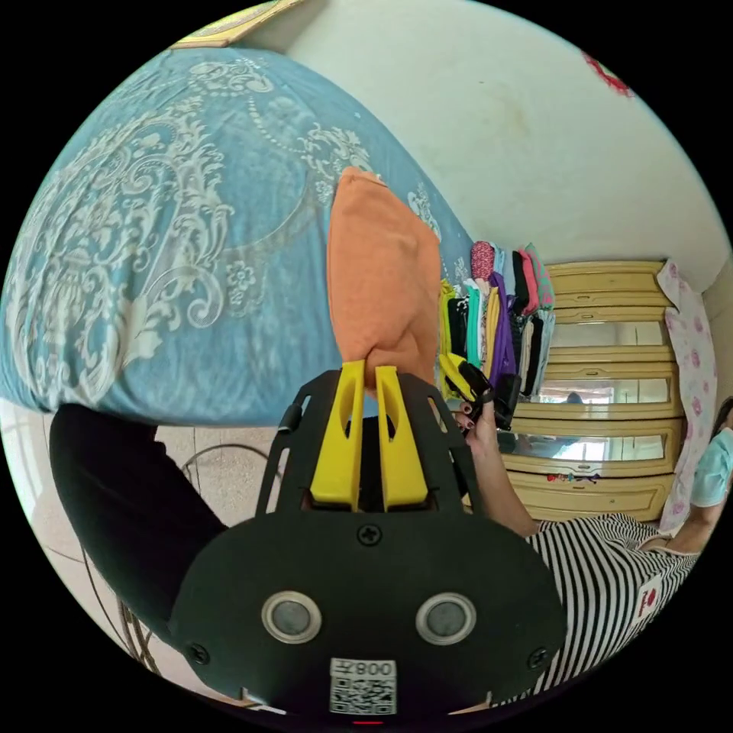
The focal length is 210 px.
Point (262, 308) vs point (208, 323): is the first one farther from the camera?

yes

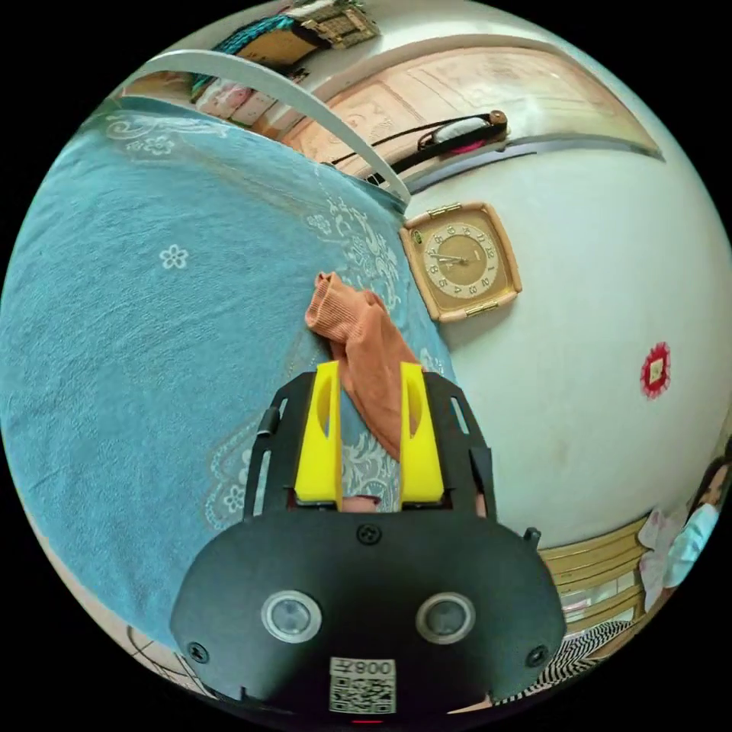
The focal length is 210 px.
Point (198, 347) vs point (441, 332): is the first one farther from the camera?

no

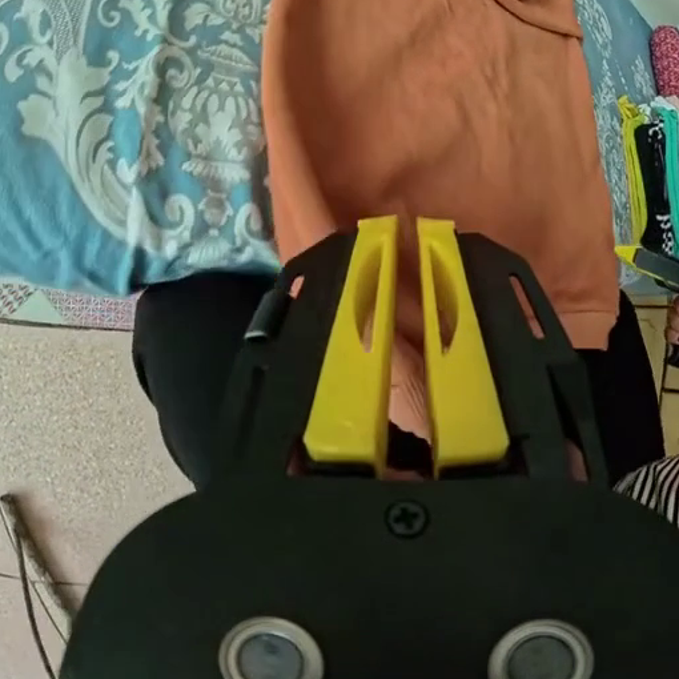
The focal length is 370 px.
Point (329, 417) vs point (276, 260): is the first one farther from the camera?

no

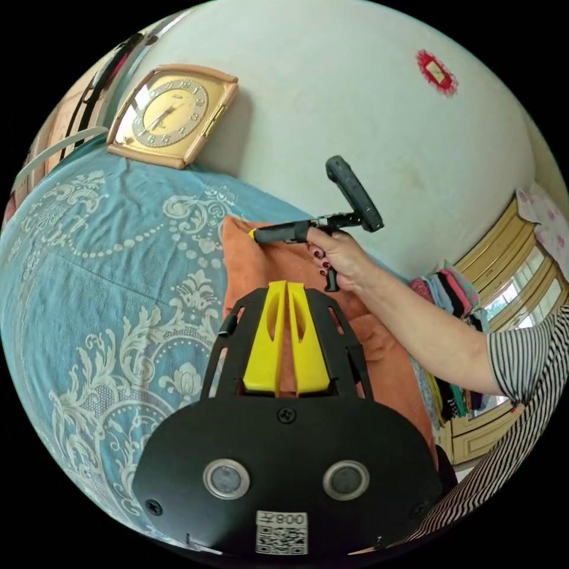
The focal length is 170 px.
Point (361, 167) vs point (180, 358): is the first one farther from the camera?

yes

